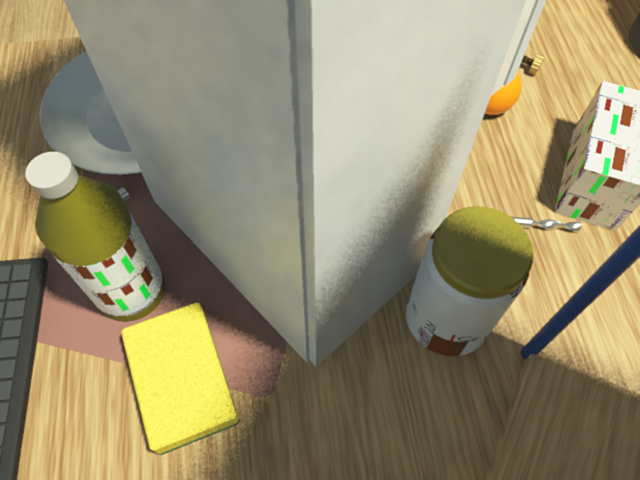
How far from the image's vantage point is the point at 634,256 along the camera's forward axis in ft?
1.159

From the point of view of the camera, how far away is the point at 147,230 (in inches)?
23.62

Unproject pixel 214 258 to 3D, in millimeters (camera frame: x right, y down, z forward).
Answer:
(-102, 18, 560)

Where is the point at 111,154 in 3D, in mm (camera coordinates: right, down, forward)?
(-228, -94, 638)

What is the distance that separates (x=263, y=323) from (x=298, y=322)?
0.328ft

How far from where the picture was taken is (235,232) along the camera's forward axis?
1.422 ft

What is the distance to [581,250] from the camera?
590 millimetres

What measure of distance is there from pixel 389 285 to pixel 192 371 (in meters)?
0.188

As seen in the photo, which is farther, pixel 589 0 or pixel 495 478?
pixel 589 0

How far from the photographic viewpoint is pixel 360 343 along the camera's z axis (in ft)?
1.779

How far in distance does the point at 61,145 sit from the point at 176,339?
26.9cm

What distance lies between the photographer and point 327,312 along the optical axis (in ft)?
1.437

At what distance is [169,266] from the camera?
1.903 feet

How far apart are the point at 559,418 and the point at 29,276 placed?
0.498m

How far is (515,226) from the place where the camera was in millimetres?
438

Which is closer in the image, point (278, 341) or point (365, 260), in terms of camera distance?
point (365, 260)

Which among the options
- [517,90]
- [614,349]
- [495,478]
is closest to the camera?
[495,478]

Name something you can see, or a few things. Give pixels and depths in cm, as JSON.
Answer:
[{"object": "bottle", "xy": [95, 239], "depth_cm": 43.0}, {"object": "jar", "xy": [468, 279], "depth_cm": 41.6}]
